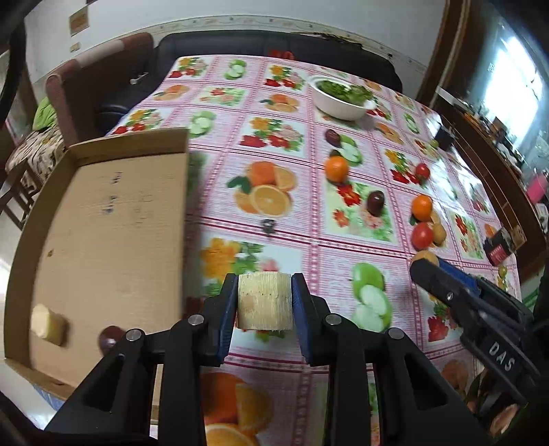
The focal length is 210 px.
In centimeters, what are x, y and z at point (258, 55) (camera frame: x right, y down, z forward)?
(-3.7, -112.7, 106.8)

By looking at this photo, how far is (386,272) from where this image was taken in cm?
19.5

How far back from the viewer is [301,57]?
41.65 inches

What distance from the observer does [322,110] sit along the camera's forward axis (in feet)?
1.226

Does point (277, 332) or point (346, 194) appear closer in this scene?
point (277, 332)

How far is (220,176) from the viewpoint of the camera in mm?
246

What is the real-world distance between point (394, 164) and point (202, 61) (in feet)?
1.673

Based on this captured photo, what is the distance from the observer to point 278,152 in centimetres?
28.5

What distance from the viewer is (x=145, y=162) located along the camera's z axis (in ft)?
0.789

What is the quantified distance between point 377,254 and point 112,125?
56.54 inches

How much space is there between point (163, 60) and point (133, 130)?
1.357m

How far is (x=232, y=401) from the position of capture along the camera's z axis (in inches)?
4.56

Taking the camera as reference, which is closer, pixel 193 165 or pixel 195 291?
pixel 195 291

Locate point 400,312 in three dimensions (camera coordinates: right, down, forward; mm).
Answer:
(138, 88, 169)

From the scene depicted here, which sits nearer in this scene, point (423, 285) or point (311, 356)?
point (311, 356)

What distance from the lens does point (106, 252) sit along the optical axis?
0.535 feet

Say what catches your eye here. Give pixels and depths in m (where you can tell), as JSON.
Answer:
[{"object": "dark sofa", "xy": [274, 47], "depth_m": 1.026}, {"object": "cardboard box", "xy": [102, 219], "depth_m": 0.182}, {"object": "pale yellow cylindrical fruit chunk", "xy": [265, 300], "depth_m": 0.103}, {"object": "small dark box", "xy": [501, 247]}, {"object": "dark red fruit", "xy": [109, 337], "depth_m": 0.105}]

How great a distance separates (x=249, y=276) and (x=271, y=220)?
0.367 ft
